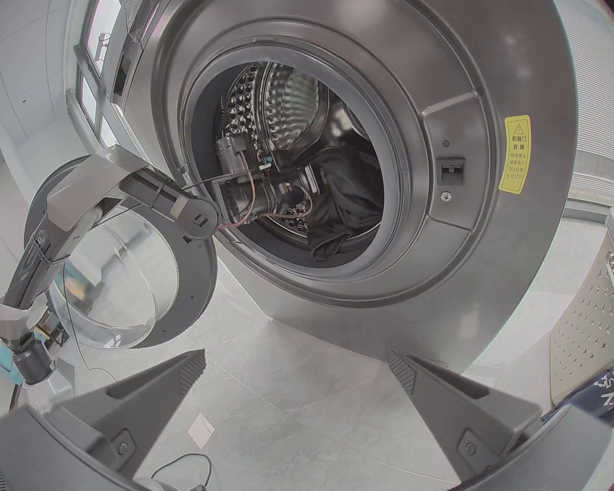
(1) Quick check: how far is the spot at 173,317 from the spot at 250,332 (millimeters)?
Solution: 314 mm.
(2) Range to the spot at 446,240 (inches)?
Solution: 6.4 in.
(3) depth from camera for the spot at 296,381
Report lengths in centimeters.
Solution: 46.4 cm.
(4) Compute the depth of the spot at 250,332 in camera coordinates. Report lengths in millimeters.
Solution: 637 mm.
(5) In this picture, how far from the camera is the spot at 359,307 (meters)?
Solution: 0.308 m.
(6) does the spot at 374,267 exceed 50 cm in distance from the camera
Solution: Nope.
